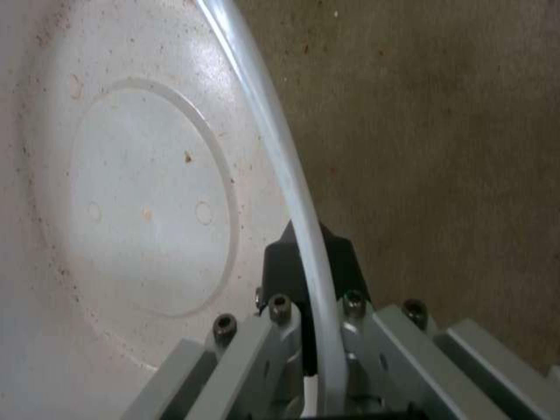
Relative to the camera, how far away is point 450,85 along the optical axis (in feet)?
2.000

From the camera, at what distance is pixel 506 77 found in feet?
1.884

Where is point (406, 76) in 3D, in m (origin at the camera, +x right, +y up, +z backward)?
(0.287, 0.224, -0.632)

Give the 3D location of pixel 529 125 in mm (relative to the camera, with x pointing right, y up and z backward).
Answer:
(526, 132, -584)

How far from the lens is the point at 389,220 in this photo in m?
0.724

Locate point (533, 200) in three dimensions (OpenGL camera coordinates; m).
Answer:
(0.562, 0.016, -0.616)

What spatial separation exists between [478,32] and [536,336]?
22.02 inches

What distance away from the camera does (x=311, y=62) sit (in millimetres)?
691

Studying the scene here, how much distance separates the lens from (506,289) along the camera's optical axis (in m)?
0.678

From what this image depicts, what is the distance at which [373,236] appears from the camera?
0.750 metres

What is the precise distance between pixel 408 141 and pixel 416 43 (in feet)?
0.526

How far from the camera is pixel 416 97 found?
0.637 meters

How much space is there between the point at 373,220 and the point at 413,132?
18.8 cm

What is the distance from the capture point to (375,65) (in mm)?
646

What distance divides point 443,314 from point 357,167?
37.1 cm

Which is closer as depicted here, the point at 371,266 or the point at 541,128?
the point at 541,128

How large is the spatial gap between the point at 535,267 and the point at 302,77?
643 mm

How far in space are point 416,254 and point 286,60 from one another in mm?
495

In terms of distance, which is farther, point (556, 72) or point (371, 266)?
point (371, 266)

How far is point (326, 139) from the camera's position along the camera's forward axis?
726mm
